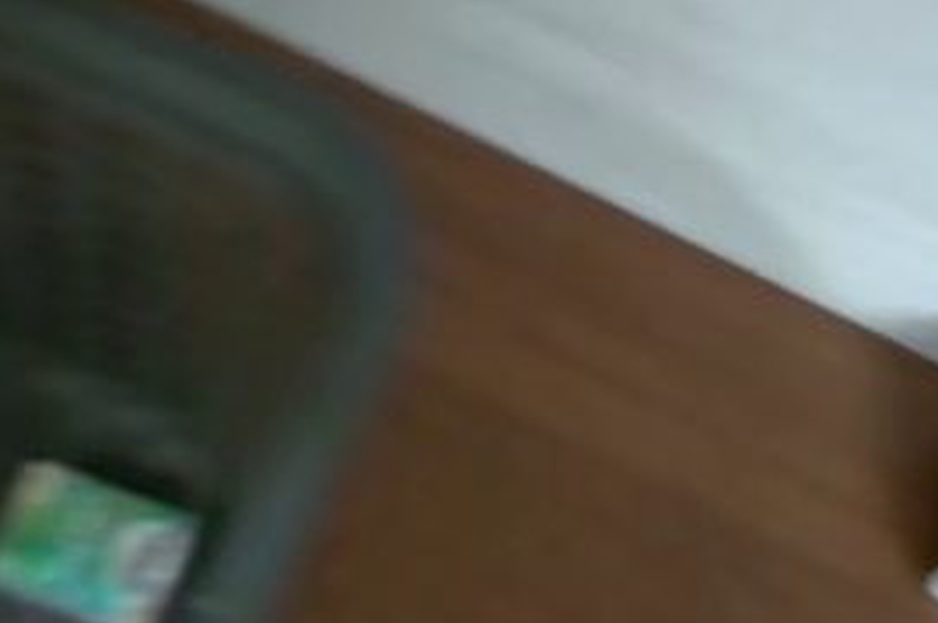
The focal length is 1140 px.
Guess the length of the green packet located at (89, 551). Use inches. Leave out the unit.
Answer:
3.2
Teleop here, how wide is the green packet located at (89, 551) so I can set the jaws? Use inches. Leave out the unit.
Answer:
2.2
